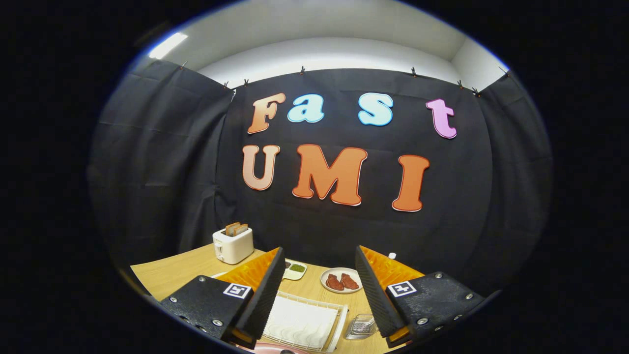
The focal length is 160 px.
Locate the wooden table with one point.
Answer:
[167,278]

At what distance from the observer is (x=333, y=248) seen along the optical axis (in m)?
0.750

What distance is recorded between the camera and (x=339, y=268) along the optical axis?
2.112 feet

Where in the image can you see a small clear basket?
[361, 326]

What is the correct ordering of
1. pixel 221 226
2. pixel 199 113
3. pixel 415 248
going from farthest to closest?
pixel 221 226, pixel 199 113, pixel 415 248

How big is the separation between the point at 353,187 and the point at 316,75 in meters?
0.818

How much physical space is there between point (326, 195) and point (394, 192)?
0.317 meters

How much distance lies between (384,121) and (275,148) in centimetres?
58.9

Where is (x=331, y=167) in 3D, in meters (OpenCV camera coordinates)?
(0.059, -0.086, 0.750)

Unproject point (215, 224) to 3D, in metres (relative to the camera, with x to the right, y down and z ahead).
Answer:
(-0.733, 0.337, 0.938)

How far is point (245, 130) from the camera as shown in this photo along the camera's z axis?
92.7 cm

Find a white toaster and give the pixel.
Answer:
(233, 244)

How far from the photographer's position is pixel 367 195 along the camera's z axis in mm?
705

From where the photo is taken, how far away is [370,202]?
70.1cm

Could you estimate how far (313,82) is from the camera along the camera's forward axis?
797 millimetres

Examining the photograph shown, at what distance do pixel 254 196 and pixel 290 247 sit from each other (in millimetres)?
390

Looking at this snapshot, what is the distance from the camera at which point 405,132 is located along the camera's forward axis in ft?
2.154

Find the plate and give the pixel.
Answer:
[268, 348]

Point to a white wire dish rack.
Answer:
(304, 320)

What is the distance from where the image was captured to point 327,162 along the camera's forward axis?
76.1 cm

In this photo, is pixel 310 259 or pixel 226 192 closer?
pixel 310 259

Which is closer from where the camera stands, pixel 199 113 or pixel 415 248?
pixel 415 248
